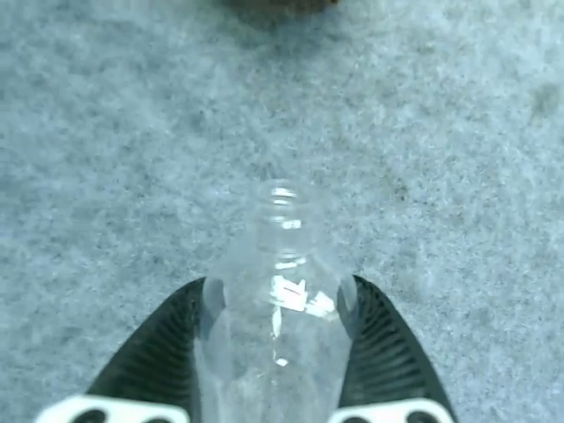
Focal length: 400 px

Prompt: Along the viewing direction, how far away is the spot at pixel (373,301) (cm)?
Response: It's about 11.1 centimeters away.

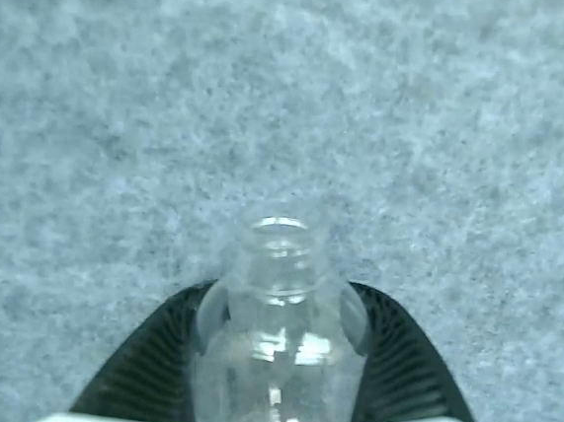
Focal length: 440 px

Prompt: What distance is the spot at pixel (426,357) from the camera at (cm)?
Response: About 9.0 centimeters.

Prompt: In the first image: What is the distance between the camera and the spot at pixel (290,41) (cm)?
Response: Depth: 14.8 centimeters.

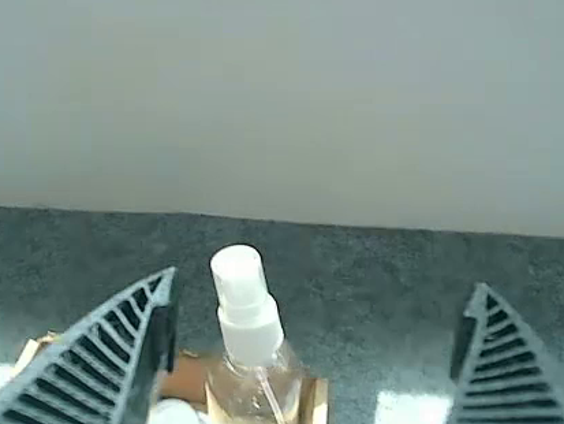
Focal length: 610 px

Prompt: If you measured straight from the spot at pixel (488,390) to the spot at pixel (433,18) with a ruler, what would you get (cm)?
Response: That's roughly 26.8 centimeters.

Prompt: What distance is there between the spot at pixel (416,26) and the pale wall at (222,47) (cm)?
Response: roughly 10.6 centimeters

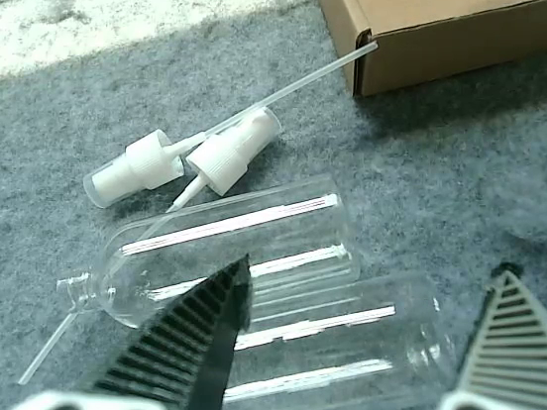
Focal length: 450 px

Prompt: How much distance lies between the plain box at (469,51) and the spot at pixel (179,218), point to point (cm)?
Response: Around 14.4 centimeters, point to point.

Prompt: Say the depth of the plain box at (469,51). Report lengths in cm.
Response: The depth is 19.4 centimeters.

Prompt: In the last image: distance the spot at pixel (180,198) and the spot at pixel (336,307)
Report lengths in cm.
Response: Somewhere around 7.9 centimeters.

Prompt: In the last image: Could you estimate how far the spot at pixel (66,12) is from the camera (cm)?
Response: I'd estimate 25.8 centimeters.

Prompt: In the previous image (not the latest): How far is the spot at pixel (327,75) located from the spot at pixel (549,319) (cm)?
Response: The distance is about 19.7 centimeters.

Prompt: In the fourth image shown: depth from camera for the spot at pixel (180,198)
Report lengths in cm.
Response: Roughly 19.2 centimeters.

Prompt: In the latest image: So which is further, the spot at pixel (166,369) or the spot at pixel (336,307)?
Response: I'd go with the spot at pixel (336,307).

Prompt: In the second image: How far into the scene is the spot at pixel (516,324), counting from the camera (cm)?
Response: The depth is 13.3 centimeters.

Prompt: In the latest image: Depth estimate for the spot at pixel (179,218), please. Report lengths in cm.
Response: It's about 19.7 centimeters away.

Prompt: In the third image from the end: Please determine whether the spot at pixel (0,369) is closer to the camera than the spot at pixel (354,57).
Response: nope

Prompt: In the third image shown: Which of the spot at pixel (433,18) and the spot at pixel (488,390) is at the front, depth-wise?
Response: The spot at pixel (488,390) is closer.

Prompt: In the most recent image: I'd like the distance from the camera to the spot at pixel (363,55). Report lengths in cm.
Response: Its depth is about 18.3 centimeters.

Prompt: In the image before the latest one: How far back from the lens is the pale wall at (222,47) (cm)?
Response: 34.5 centimeters, roughly.

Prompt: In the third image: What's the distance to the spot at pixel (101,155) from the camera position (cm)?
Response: I'd estimate 40.5 centimeters.

